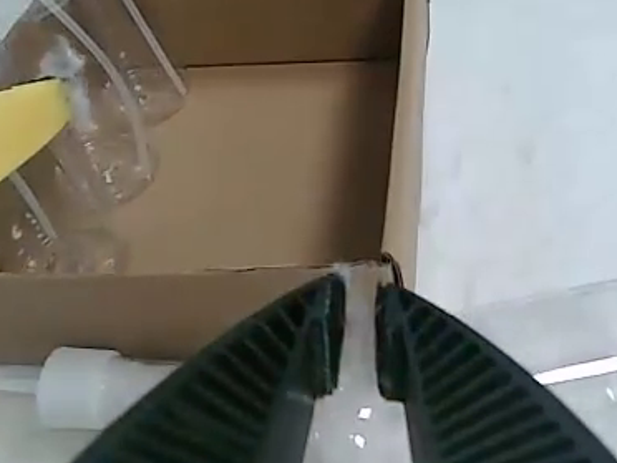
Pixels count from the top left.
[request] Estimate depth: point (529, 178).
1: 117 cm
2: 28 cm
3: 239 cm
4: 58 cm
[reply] 2: 28 cm
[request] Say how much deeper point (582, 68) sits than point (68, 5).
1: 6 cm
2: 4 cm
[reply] 1: 6 cm
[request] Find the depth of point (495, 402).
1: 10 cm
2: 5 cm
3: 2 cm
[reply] 1: 10 cm
